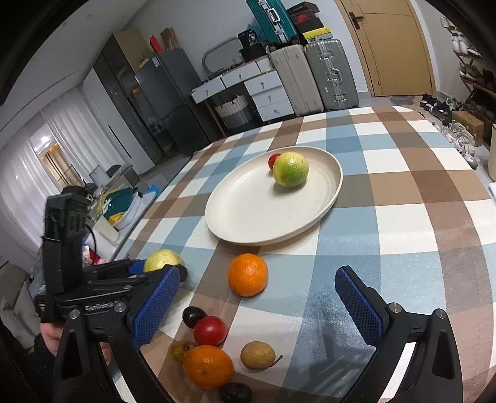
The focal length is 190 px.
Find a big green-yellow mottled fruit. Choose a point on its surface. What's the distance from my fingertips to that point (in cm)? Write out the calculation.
Where the fingertips would meet: at (258, 267), depth ≈ 12.9 cm
Big green-yellow mottled fruit: at (290, 170), depth ≈ 23.1 cm
Ahead = object depth − fingertip depth = 23.1 − 12.9 = 10.2 cm
Right of the fingertips ≈ 4.0 cm
Down from the fingertips ≈ -9.2 cm
Straight-line distance = √(ahead² + right² + down²) = √(10.2² + 4.0² + (-9.2)²) = 14.3 cm
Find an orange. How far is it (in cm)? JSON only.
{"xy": [248, 272], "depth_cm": 16.1}
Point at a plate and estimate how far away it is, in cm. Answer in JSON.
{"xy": [248, 209], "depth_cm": 27.2}
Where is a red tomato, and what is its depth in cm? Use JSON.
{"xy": [210, 330], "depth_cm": 13.9}
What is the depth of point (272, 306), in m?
0.16
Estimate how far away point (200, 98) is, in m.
1.70
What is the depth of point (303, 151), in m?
0.29
